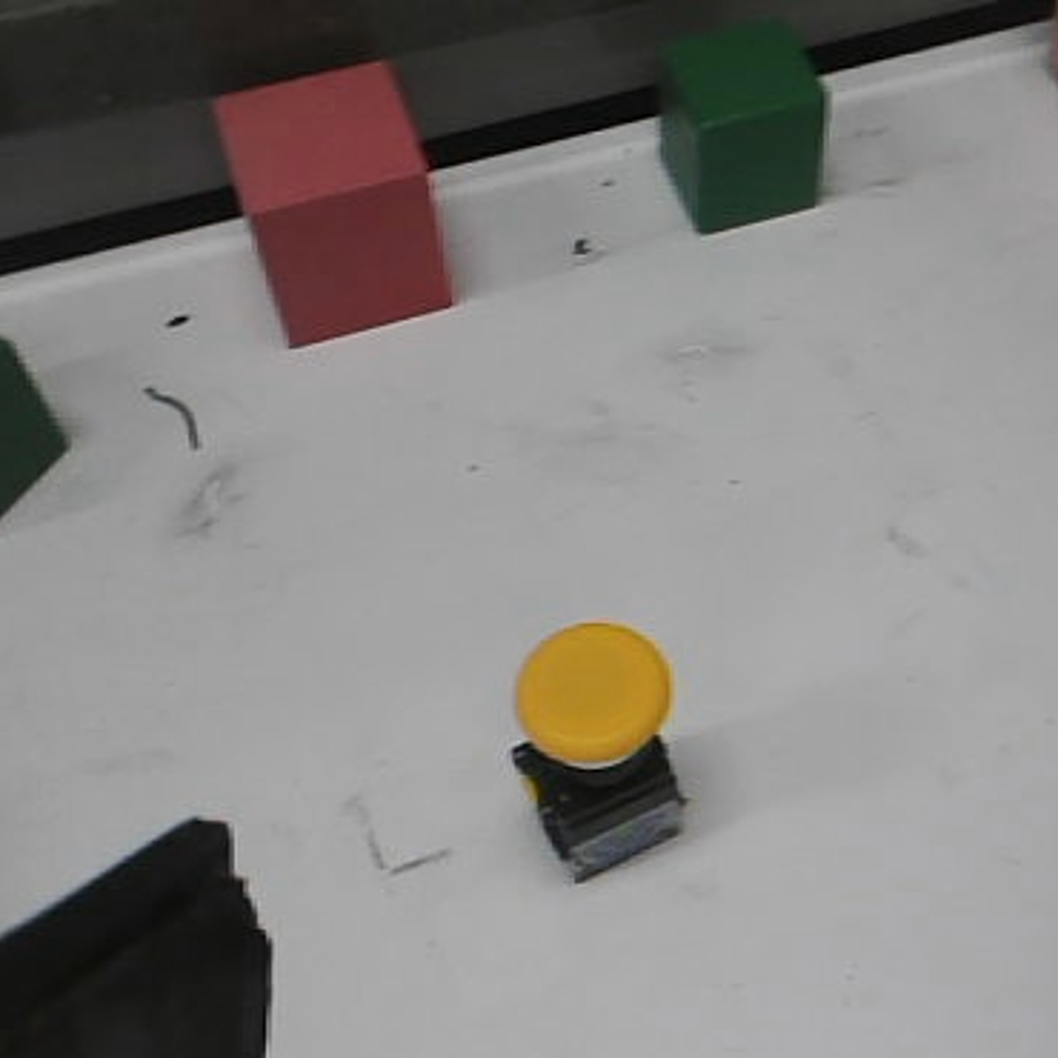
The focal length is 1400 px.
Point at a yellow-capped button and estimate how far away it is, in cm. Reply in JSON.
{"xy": [596, 687], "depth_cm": 33.5}
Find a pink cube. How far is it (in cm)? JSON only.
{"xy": [330, 170], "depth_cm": 45.4}
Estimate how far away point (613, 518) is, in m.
0.457
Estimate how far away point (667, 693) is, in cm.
33.7
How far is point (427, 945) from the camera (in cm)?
37.9
